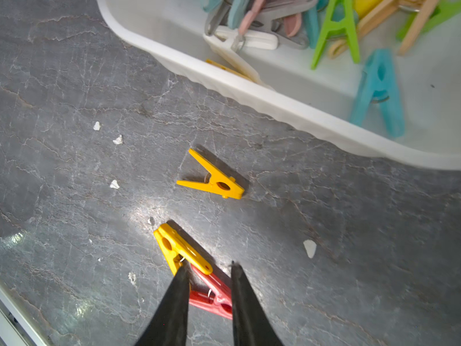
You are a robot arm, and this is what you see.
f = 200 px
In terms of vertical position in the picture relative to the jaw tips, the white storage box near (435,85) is further up.
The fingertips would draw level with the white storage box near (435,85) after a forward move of 0.080 m.
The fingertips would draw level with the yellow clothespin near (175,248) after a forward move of 0.053 m.
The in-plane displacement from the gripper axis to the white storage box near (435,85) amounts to 0.155 m right and 0.075 m up.
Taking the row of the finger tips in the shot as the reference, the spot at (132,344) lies below it.
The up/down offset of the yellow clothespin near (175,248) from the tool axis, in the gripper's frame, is 0.039 m down.
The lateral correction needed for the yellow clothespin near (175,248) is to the left.
